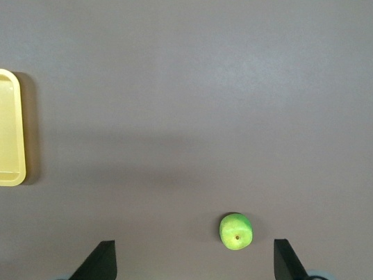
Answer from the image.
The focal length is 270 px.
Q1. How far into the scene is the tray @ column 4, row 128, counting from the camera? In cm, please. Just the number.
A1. 62.5

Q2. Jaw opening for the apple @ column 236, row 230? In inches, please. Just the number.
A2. 3.1

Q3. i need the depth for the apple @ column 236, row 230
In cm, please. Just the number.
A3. 61.1

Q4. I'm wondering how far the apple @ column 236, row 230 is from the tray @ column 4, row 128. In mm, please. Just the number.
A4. 591

